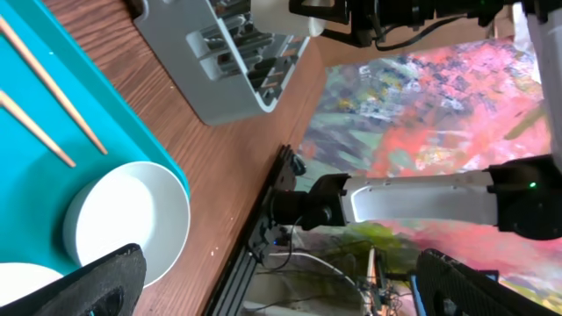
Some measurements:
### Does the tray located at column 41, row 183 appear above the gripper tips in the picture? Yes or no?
Yes.

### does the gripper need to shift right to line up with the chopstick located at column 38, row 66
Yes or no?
no

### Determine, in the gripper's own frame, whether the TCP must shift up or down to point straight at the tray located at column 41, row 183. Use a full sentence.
In the end effector's frame, pointing straight at the tray located at column 41, row 183 requires the gripper to move down.

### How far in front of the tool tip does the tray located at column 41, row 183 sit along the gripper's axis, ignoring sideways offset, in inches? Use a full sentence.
The along-axis distance from the fingertips to the tray located at column 41, row 183 works out to 5.3 in.

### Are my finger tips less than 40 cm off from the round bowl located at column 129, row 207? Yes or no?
yes

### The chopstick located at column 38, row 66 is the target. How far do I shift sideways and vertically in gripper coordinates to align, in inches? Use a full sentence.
To center the chopstick located at column 38, row 66 on the tool axis, the gripper moves 8.1 in to the left and 1.5 in up.

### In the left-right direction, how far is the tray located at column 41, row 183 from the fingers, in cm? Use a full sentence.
The arm's lateral step to align the jaws with the tray located at column 41, row 183 is 20.4 cm to the left.

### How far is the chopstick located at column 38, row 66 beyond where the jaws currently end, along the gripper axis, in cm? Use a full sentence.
Along the gripper's pointing direction, the chopstick located at column 38, row 66 lies ahead of the fingertips by 17.7 cm.

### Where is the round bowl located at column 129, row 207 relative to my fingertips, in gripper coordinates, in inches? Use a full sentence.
Measured from the fingertips in the gripper frame, the round bowl located at column 129, row 207 lies 6.4 in to the left, 4.3 in down and 7.0 in forward.

